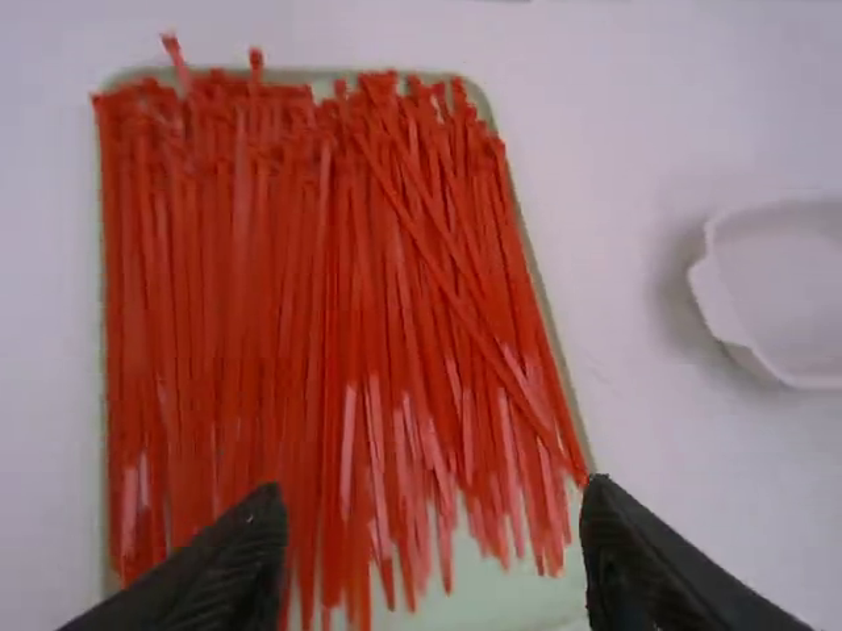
The pale green tray at x=540, y=607 is on the left or the right of the end effector?
[A] right
[B] left
=> A
What forward distance along the approach axis separates the fingertips from the pale green tray at x=540, y=607?
[A] 16 centimetres
[B] 33 centimetres
[C] 11 centimetres
[D] 23 centimetres
=> C
Still short of the empty white two-handled dish at x=776, y=281 after the jaws advance 18 centimetres straight ahead?
[A] No
[B] Yes
=> B
how much to nudge the hand left or right for the empty white two-handled dish at x=776, y=281
[A] left: 27 centimetres
[B] right: 27 centimetres
=> B
image from the wrist: is it up or down to get on the pale green tray at x=540, y=607
[A] down
[B] up
=> A
